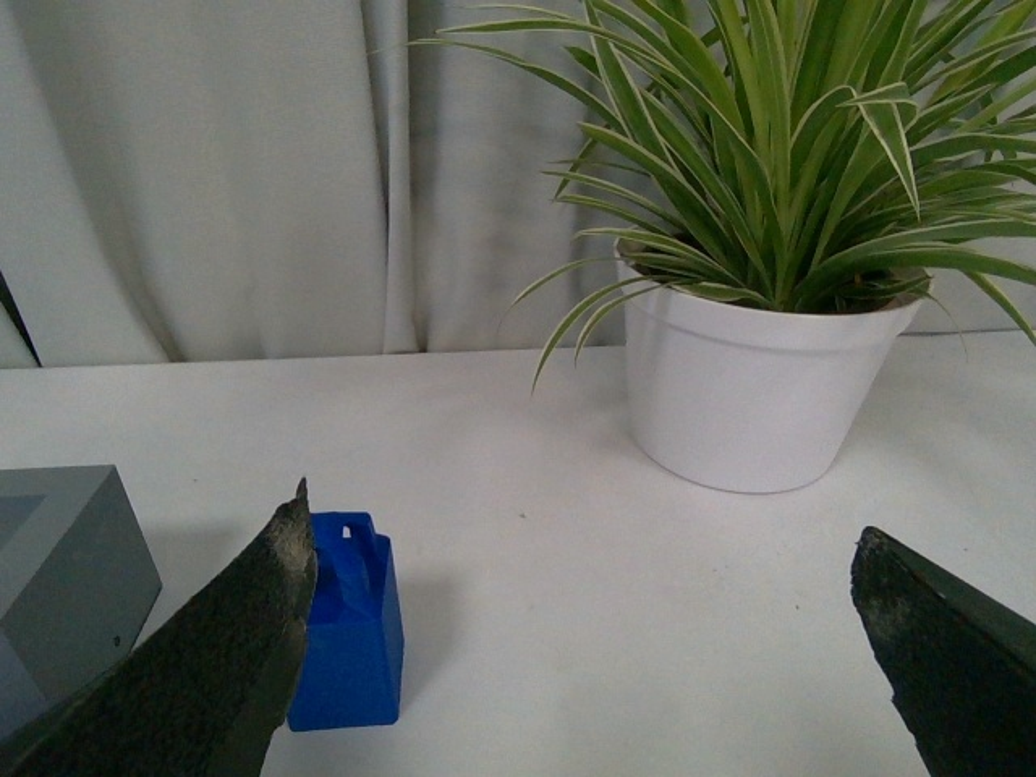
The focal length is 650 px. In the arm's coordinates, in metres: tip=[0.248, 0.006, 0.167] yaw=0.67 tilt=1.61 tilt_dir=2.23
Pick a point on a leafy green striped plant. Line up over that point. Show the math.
Leafy green striped plant: pixel (777, 146)
Where the gripper would land: below the picture
Gap right in the picture ≈ 0.122 m
Gap up in the picture ≈ 0.260 m
Picture right, in the arm's axes = (cos(yaw), sin(yaw)) = (cos(0.67), sin(0.67)) = (0.784, 0.621)
Picture up, in the arm's axes = (-sin(yaw), cos(yaw)) = (-0.621, 0.784)
Move = gap right × picture right + gap up × picture up = 0.122 × (0.784, 0.621) + 0.260 × (-0.621, 0.784) = (-0.066, 0.280) m
Target = tip + move = (0.248, 0.006) + (-0.066, 0.280) = (0.182, 0.286) m
Length of the move = √((-0.066)² + 0.280²) = 0.288 m
Lined up already (within 0.02 m)? 0.288 ≥ 0.02, so no
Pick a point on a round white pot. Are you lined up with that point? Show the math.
Round white pot: pixel (751, 389)
Where the gripper would land: below the picture
Gap right in the picture ≈ 0.121 m
Gap up in the picture ≈ 0.240 m
Picture right, in the arm's axes = (cos(yaw), sin(yaw)) = (cos(0.67), sin(0.67)) = (0.784, 0.621)
Picture up, in the arm's axes = (-sin(yaw), cos(yaw)) = (-0.621, 0.784)
Move = gap right × picture right + gap up × picture up = 0.121 × (0.784, 0.621) + 0.240 × (-0.621, 0.784) = (-0.054, 0.263) m
Target = tip + move = (0.248, 0.006) + (-0.054, 0.263) = (0.194, 0.269) m
Length of the move = √((-0.054)² + 0.263²) = 0.268 m
Lined up (within 0.02 m)? 0.268 ≥ 0.02, so no
